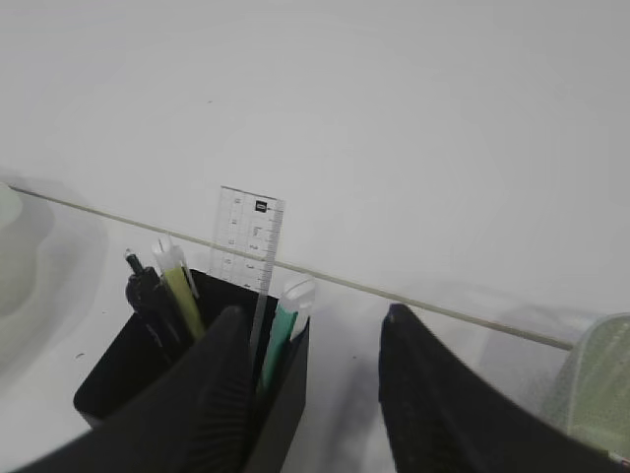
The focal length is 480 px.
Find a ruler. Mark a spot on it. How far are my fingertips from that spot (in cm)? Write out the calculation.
Where the fingertips would meet: pixel (312, 318), depth ≈ 12.1 cm
Ruler: pixel (248, 226), depth ≈ 21.6 cm
Ahead = object depth - fingertip depth = 21.6 - 12.1 = 9.5 cm
Right of the fingertips ≈ -2.9 cm
Down from the fingertips ≈ -2.1 cm
Straight-line distance = √(ahead² + right² + down²) = √(9.5² + (-2.9)² + (-2.1)²) = 10.2 cm
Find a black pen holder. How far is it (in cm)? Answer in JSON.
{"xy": [132, 364], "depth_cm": 22.0}
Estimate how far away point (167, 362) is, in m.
0.244
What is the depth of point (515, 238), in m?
0.382
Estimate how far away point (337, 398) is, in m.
0.296
